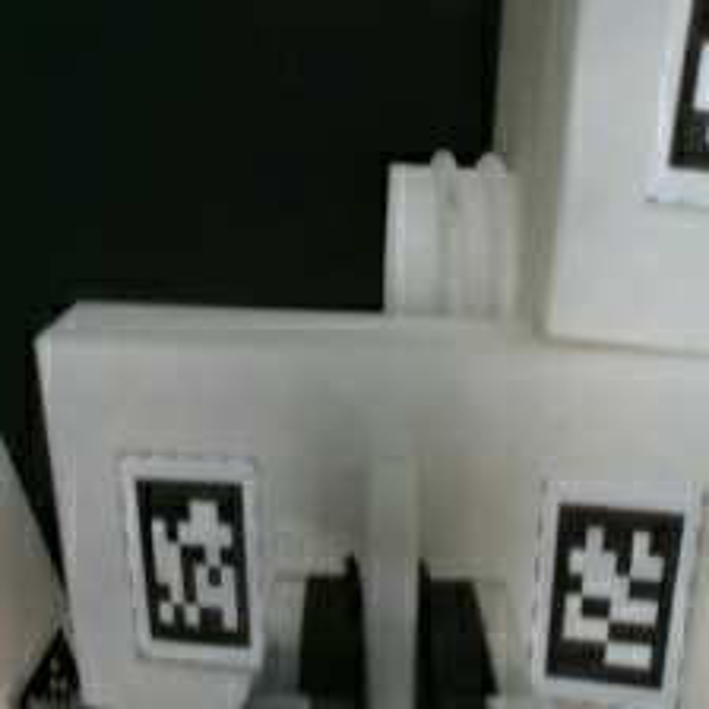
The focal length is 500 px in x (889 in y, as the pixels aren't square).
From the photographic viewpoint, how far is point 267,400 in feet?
0.257

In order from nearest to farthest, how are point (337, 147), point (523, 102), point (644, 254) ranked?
1. point (644, 254)
2. point (523, 102)
3. point (337, 147)

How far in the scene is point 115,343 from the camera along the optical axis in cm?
7.9

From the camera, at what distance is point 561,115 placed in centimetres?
7.3

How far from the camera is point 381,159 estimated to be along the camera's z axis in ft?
0.421

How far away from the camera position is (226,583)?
3.36 inches

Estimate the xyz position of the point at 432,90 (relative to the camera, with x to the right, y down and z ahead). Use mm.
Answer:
(18, -36, 124)

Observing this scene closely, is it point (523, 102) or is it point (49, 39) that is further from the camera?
point (49, 39)

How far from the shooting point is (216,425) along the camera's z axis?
80mm

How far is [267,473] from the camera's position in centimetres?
8.1

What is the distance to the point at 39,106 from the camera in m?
0.134

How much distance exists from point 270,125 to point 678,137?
0.300 feet

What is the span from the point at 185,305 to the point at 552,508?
103 millimetres

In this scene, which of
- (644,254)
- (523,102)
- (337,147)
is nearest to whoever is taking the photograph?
(644,254)

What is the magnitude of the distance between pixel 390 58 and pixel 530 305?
59mm

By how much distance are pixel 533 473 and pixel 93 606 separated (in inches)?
2.98

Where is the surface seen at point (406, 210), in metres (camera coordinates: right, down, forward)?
(0.009, -0.015, 0.093)

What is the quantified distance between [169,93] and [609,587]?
0.118 m

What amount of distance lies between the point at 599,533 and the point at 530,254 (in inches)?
1.08

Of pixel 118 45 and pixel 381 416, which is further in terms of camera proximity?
pixel 118 45

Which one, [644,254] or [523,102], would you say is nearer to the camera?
[644,254]

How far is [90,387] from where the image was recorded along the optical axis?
8.0 centimetres

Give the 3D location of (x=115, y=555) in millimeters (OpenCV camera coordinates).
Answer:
(-42, 20, 86)
